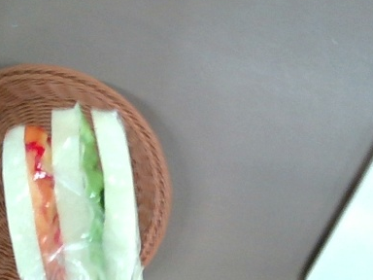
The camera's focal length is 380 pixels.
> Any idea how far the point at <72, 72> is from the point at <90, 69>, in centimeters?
~5.4 centimeters
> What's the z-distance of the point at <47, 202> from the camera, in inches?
~5.3 inches
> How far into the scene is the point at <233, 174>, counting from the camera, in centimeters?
~48.5 centimeters
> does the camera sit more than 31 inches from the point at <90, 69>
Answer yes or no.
no
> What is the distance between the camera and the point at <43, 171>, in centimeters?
~14.1 centimeters
